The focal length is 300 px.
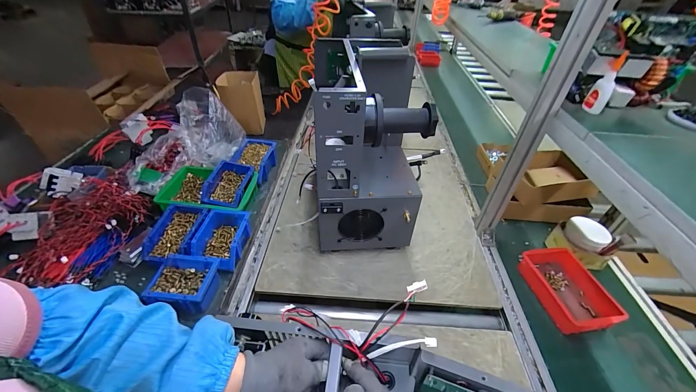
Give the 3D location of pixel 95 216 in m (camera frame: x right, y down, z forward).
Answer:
(-0.644, 0.051, 0.754)

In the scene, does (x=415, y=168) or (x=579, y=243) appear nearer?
(x=579, y=243)

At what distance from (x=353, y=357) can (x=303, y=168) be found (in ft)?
2.506

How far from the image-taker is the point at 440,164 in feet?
3.822

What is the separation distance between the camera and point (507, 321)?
681mm

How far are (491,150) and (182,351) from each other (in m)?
1.228

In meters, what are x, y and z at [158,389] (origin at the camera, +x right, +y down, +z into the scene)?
(-0.180, 0.184, 0.281)

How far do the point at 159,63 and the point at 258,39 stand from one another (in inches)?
32.87

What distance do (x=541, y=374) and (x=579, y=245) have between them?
361 millimetres

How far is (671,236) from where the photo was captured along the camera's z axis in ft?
1.282

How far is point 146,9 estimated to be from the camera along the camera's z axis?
209.8 cm

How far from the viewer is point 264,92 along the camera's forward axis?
1.534 m

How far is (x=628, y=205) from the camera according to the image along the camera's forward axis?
0.462m

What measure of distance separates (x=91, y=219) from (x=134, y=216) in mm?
88

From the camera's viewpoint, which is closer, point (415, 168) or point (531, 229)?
point (531, 229)

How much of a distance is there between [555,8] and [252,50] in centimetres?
187.6

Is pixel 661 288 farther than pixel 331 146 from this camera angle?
Yes

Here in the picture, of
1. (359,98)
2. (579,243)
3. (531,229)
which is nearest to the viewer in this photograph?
(359,98)

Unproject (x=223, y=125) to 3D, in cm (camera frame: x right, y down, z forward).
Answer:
(-37.2, -20.9, 88.0)

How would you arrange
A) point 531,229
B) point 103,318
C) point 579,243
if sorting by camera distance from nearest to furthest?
point 103,318
point 579,243
point 531,229

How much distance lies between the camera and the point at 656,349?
0.645m

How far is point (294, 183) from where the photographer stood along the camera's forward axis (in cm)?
104.7

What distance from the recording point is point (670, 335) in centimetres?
67.0
